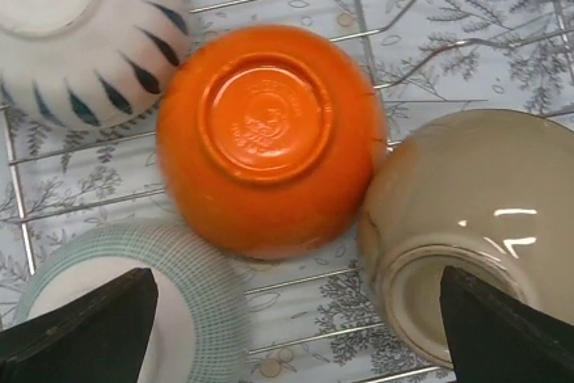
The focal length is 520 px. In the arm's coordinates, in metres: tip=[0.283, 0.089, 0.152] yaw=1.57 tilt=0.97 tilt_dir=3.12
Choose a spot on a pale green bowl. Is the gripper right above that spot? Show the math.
Pale green bowl: pixel (205, 329)
Where the gripper would land: (293, 273)
Error right in the picture ≈ -0.038 m
Error up in the picture ≈ -0.023 m
Picture right, in the arm's axes = (cos(yaw), sin(yaw)) = (cos(1.57), sin(1.57)) = (0.001, 1.000)
Picture up, in the arm's axes = (-sin(yaw), cos(yaw)) = (-1.000, 0.001)
Move = error right × picture right + error up × picture up = -0.038 × (0.001, 1.000) + (-0.023) × (-1.000, 0.001) = (0.023, -0.038) m
New position = tip + move = (0.283, 0.089) + (0.023, -0.038) = (0.306, 0.051) m
Distance to move = √(0.023² + (-0.038)²) = 0.044 m
Lined up (within 0.02 m)? 0.044 ≥ 0.02, so no
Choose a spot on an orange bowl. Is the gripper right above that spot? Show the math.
Orange bowl: pixel (271, 135)
Where the gripper would land: (293, 273)
Error right in the picture ≈ -0.010 m
Error up in the picture ≈ 0.056 m
Picture right, in the arm's axes = (cos(yaw), sin(yaw)) = (cos(1.57), sin(1.57)) = (0.001, 1.000)
Picture up, in the arm's axes = (-sin(yaw), cos(yaw)) = (-1.000, 0.001)
Move = error right × picture right + error up × picture up = -0.010 × (0.001, 1.000) + 0.056 × (-1.000, 0.001) = (-0.056, -0.010) m
New position = tip + move = (0.283, 0.089) + (-0.056, -0.010) = (0.227, 0.079) m
Distance to move = √((-0.056)² + (-0.010)²) = 0.057 m
Lined up (within 0.02 m)? 0.057 ≥ 0.02, so no
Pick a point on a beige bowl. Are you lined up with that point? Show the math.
Beige bowl: pixel (498, 228)
Where the gripper would land: (293, 273)
Error right in the picture ≈ 0.066 m
Error up in the picture ≈ 0.016 m
Picture right, in the arm's axes = (cos(yaw), sin(yaw)) = (cos(1.57), sin(1.57)) = (0.001, 1.000)
Picture up, in the arm's axes = (-sin(yaw), cos(yaw)) = (-1.000, 0.001)
Move = error right × picture right + error up × picture up = 0.066 × (0.001, 1.000) + 0.016 × (-1.000, 0.001) = (-0.016, 0.066) m
New position = tip + move = (0.283, 0.089) + (-0.016, 0.066) = (0.267, 0.155) m
Distance to move = √((-0.016)² + 0.066²) = 0.068 m
Lined up (within 0.02 m)? 0.068 ≥ 0.02, so no
